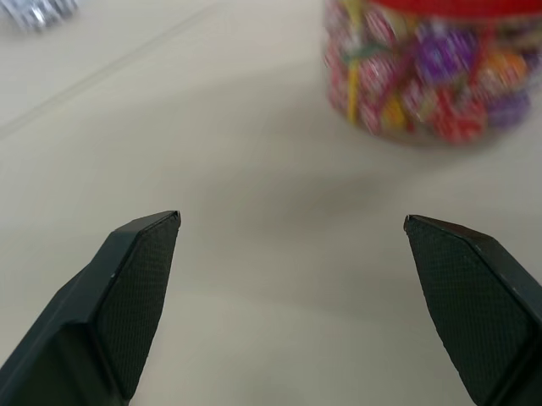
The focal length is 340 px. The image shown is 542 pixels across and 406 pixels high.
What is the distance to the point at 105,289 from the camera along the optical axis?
60 mm

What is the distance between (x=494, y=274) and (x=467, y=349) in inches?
0.74

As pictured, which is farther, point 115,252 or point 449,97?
point 449,97

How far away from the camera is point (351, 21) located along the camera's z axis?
164 millimetres

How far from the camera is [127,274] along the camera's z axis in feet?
0.216

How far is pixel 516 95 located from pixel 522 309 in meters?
0.147

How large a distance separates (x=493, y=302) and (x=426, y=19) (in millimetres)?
126

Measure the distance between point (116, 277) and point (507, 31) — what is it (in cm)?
17.1

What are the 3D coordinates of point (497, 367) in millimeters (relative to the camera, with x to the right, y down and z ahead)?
(43, 31, 63)

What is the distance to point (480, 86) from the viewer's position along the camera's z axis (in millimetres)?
155

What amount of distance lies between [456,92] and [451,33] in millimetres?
30

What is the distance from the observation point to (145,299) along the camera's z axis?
74mm

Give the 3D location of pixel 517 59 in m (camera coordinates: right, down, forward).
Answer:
(0.109, -0.064, 0.146)

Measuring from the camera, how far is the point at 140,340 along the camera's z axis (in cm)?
7.1

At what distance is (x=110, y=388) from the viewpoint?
6.3cm

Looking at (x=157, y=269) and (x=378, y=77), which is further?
(x=378, y=77)

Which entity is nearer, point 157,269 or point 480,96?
point 157,269

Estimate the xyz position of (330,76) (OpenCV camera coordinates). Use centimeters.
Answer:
(3.6, -7.7, 20.0)

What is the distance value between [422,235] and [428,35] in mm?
101

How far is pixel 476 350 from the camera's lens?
0.225ft

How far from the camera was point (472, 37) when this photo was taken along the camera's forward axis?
0.461 ft
